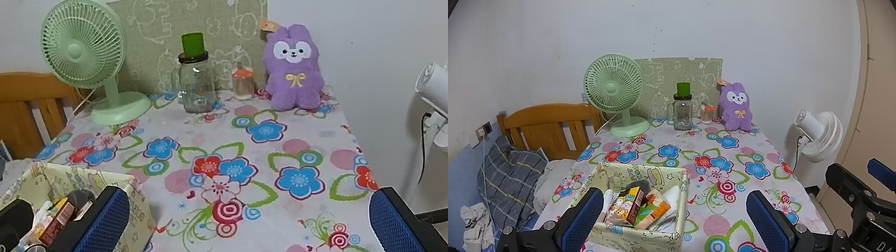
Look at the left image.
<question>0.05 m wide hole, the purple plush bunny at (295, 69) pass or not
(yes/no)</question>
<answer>no</answer>
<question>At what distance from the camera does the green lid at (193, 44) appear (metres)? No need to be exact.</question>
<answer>0.66 m</answer>
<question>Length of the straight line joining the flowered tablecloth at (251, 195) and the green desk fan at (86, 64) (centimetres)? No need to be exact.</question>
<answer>45 cm</answer>
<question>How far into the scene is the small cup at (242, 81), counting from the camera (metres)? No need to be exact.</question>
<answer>0.74 m</answer>
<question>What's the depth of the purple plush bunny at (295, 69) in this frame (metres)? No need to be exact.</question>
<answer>0.69 m</answer>
